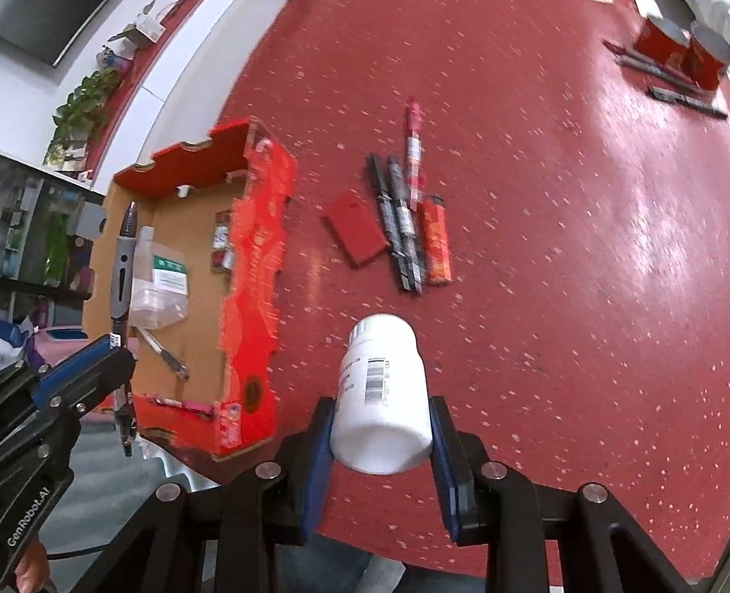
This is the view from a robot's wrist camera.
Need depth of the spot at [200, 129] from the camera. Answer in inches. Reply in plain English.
I'd estimate 48.1 inches.
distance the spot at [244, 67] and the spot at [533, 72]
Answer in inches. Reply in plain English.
I get 16.0 inches.
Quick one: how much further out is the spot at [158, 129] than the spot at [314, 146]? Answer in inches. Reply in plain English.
It's 37.9 inches deeper.
